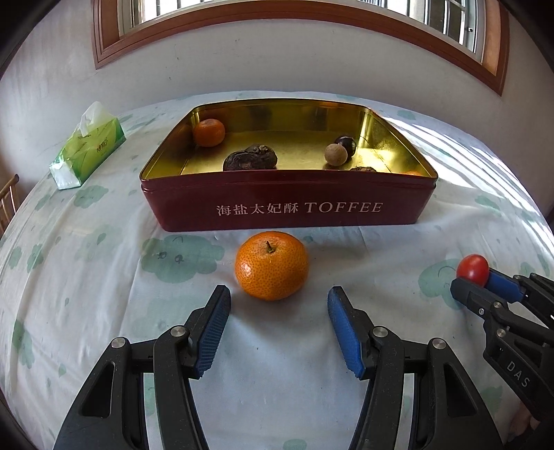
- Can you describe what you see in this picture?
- An orange sits between two black and blue gripper fingers on a table with a patterned cloth, in front of a dark red box with a gold interior holding a few small round and dark items, while another gripper at the right holds a small red object.
- Is the orange at [272, 265] small enough across to fit a 2 centimeters opening?
- no
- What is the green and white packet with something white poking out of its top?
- It is a pack of tissues.
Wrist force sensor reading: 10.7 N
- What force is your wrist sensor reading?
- My wrist force sensor reads 10.7 N.
- Camera-wise, the toffee tin at [291, 204] or the orange at [272, 265], which is closer?
- the orange
